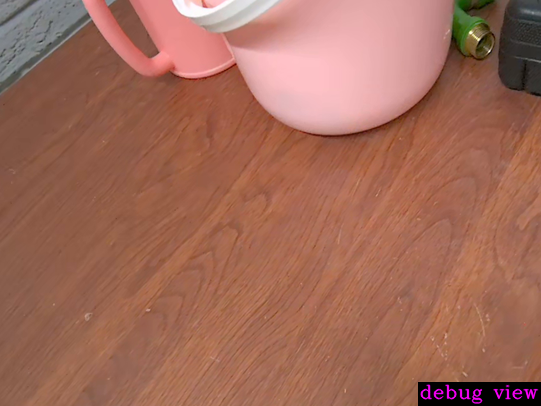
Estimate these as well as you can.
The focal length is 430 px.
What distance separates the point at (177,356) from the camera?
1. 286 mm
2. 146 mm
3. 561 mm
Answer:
1
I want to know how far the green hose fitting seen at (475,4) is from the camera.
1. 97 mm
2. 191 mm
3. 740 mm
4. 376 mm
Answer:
4
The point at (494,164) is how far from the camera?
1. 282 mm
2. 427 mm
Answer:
1
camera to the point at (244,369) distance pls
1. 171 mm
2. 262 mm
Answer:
2
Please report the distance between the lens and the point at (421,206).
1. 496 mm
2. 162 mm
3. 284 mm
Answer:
3
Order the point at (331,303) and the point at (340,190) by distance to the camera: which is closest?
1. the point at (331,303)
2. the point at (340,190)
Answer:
1
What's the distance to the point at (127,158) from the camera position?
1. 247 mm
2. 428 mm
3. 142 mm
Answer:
2
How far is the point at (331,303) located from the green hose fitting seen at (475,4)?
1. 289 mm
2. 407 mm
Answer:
1
